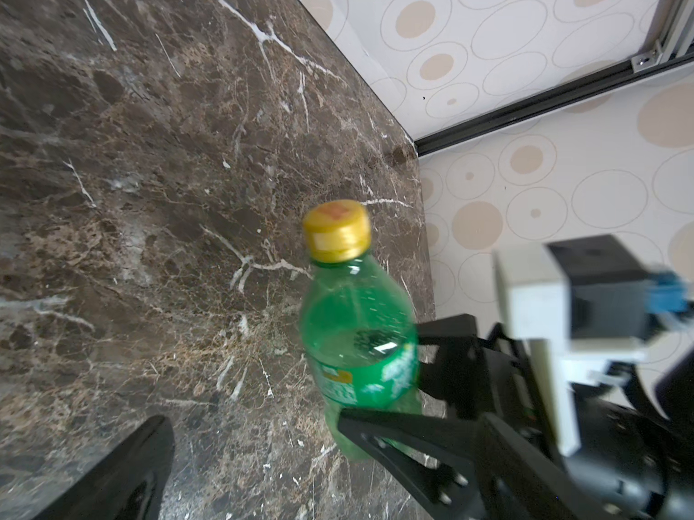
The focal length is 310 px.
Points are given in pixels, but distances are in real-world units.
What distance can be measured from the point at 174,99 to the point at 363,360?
0.687 feet

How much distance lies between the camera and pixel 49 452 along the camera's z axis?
129 millimetres

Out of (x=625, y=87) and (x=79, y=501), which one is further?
(x=625, y=87)

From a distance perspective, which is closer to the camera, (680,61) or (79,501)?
(79,501)

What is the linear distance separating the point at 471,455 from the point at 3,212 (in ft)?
0.77

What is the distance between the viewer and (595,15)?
49.9 cm

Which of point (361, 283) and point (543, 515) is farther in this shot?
point (361, 283)

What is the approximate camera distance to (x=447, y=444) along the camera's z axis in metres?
0.15

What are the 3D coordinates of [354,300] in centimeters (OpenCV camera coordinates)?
(0.3, 1.9, 15.3)

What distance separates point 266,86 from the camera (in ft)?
0.97

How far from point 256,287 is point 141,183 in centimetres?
10.9

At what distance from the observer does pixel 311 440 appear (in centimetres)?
28.4

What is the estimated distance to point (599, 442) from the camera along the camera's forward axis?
16.3 cm

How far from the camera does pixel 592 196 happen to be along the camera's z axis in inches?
24.56

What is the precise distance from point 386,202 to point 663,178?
1.586ft

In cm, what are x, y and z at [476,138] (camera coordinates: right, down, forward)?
(29.8, -26.4, 74.0)

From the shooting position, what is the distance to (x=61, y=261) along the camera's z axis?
0.14 metres
